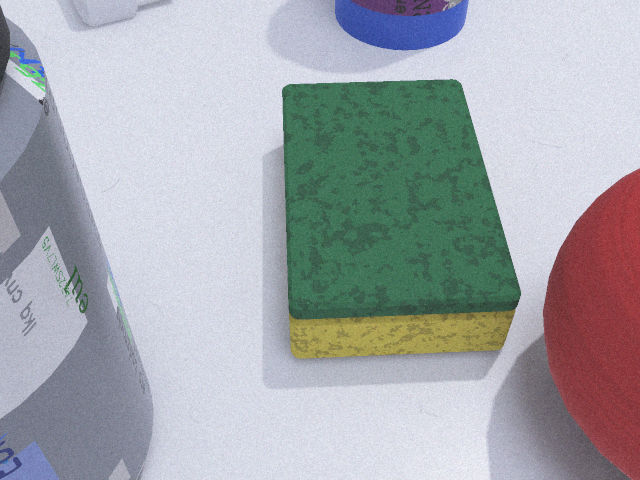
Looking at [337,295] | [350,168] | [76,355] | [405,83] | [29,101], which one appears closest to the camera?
[29,101]

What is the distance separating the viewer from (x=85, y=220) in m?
0.126

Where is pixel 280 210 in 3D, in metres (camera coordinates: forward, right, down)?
(0.231, -0.012, -0.009)

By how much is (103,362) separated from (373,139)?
0.109m

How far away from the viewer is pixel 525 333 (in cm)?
20.1

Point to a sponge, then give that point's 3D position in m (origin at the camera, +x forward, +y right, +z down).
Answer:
(391, 223), at (0.194, 0.019, -0.004)

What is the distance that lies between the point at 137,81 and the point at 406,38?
0.334ft

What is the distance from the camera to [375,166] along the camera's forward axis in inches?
8.20

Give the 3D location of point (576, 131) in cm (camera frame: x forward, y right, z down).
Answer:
(25.6, 8.8, -3.7)

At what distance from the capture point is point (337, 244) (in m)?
0.189

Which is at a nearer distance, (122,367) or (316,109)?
(122,367)

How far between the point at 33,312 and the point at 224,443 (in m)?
0.081

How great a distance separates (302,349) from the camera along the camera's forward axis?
19.0 cm

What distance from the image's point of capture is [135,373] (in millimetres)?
160

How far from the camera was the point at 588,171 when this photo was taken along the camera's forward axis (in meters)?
0.243

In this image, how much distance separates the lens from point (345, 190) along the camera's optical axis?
0.663ft

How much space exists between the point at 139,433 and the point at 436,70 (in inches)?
6.95

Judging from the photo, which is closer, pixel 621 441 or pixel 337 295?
pixel 621 441
